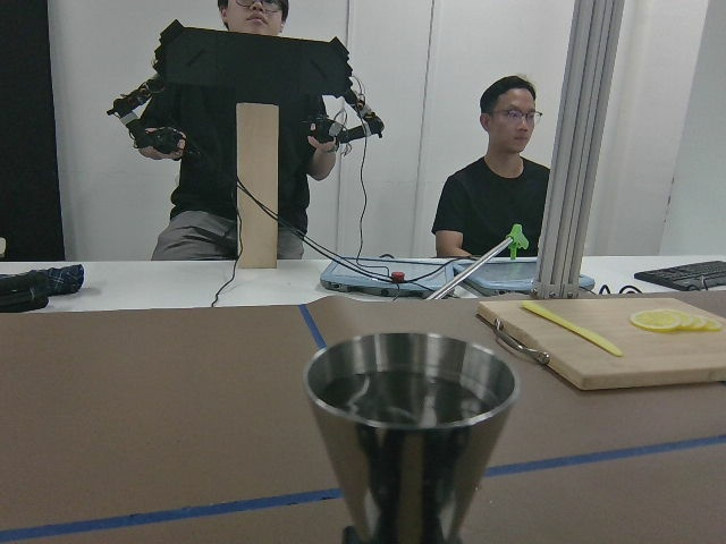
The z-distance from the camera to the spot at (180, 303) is 1.03 m.
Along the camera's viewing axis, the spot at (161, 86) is 1.23 m out.
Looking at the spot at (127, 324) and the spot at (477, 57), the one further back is the spot at (477, 57).
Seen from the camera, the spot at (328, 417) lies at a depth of 0.12 m.
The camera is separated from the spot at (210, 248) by 1.48 m.
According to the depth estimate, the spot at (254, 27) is 1.42 m from the camera.
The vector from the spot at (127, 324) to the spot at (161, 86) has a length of 0.80 m.
